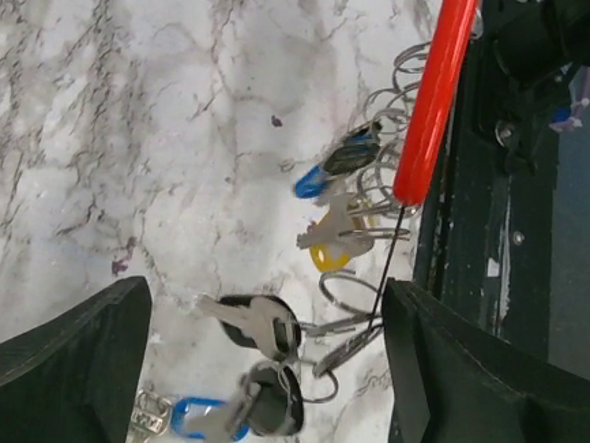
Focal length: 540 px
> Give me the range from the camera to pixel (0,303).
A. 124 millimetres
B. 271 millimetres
B
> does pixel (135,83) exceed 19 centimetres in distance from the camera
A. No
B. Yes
B
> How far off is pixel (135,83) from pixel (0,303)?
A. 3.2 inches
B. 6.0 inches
B
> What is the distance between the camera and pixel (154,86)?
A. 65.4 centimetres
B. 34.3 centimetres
B
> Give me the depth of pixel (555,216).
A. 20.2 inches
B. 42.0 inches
A
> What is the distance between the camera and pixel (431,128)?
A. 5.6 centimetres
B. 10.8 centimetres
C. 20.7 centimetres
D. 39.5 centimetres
B
